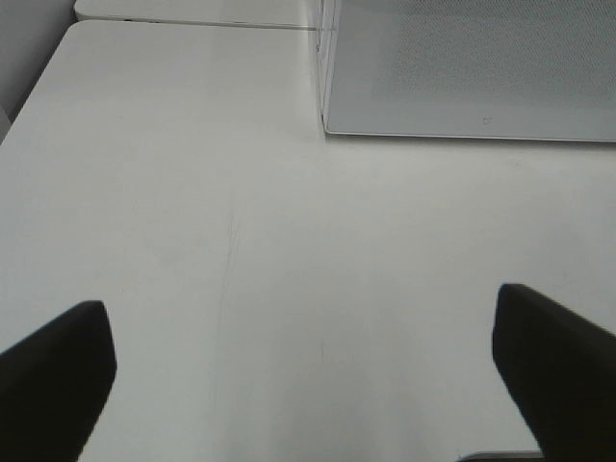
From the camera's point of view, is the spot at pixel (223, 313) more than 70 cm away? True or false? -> false
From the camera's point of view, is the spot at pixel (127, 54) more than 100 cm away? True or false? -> false
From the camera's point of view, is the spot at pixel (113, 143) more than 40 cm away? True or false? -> true
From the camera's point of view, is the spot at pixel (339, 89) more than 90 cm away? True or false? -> false
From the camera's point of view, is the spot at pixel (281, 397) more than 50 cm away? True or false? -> false
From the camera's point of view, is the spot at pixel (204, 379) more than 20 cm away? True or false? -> true
